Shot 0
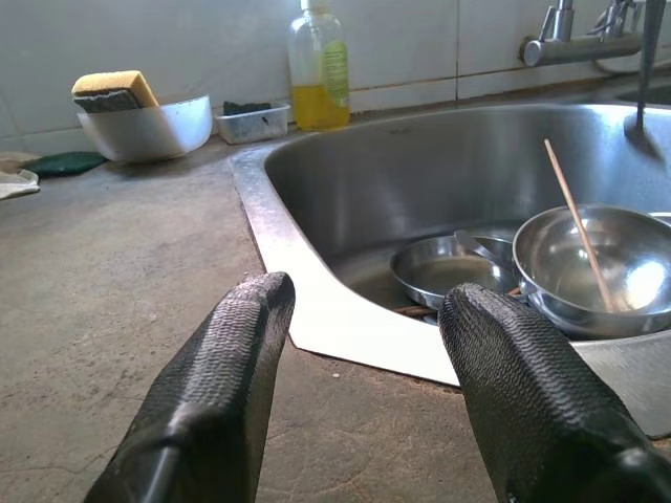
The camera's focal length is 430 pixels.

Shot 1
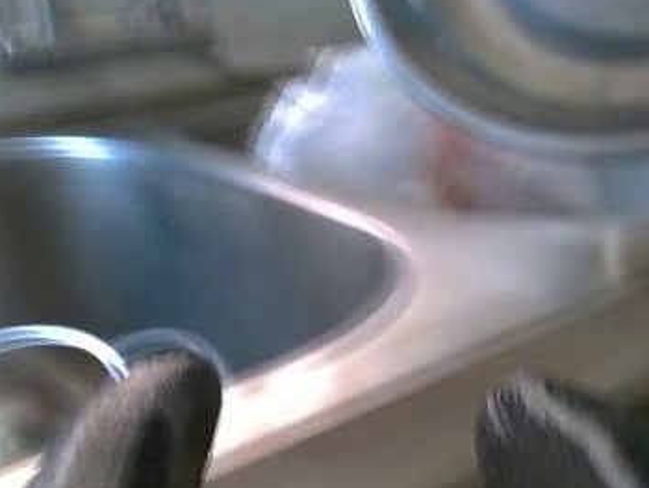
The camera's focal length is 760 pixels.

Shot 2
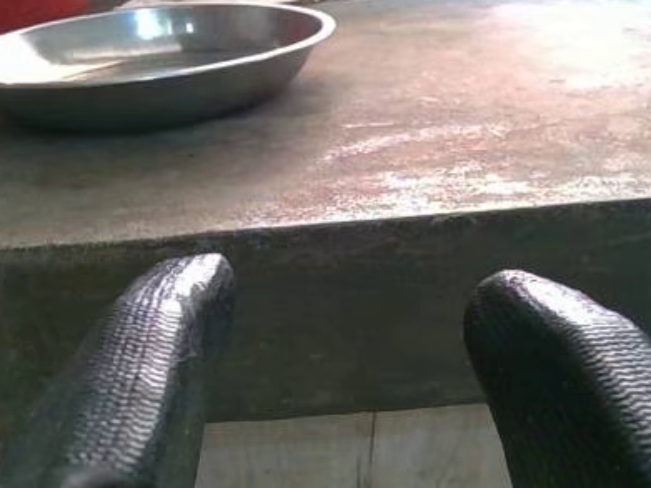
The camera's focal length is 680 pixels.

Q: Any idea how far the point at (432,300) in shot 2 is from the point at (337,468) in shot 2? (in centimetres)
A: About 11.0 centimetres, straight-line.
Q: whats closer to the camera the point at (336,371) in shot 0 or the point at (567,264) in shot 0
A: The nearer one is the point at (336,371) in shot 0.
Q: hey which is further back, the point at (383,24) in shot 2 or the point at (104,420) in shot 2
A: The point at (383,24) in shot 2, I'd say.
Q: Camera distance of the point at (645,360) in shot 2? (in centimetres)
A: The camera is 7.2 centimetres from the point at (645,360) in shot 2.
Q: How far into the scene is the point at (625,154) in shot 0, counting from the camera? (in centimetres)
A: Estimated at 49.7 centimetres.
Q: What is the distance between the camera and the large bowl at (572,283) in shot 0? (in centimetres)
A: Around 39.3 centimetres.
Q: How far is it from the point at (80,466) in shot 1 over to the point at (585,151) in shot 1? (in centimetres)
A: They're about 18.6 centimetres apart.
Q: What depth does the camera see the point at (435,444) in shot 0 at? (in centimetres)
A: It's 10.8 centimetres away.
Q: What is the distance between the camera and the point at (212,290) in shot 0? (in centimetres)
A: 19.4 centimetres or so.
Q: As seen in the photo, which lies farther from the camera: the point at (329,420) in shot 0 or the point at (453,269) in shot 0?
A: It would be the point at (453,269) in shot 0.
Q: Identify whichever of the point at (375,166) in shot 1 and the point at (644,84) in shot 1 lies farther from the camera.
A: The point at (375,166) in shot 1 is the more distant one.
